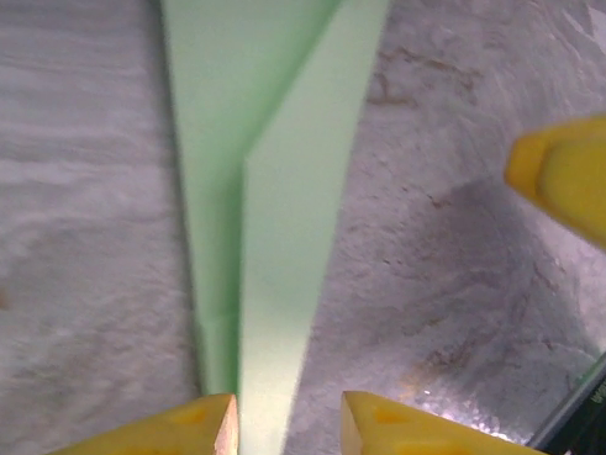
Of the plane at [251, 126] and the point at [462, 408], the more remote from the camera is the point at [462, 408].
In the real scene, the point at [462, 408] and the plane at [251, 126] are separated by 16.1 centimetres, point to point.
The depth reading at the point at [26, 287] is 9.8 centimetres.
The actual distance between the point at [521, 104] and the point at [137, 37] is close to 17.9 centimetres.
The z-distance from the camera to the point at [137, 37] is 10.9 centimetres.
